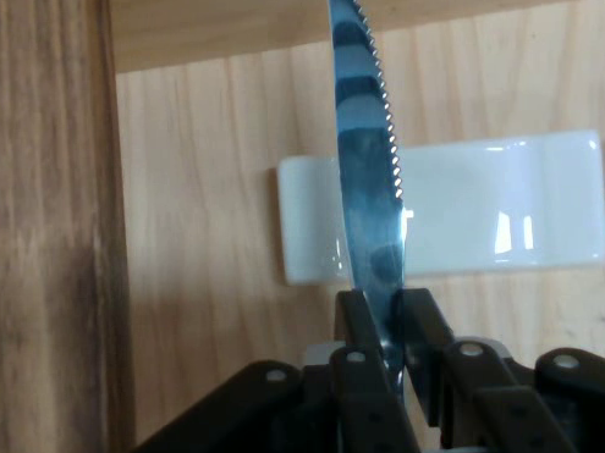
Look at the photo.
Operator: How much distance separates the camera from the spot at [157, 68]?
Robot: 28.5 cm
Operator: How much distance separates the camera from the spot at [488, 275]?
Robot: 25.6 cm
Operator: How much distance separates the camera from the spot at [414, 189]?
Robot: 24.6 cm
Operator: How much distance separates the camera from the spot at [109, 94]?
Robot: 18.2 cm
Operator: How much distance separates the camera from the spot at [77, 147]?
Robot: 16.9 cm
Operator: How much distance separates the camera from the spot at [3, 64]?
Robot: 17.4 cm
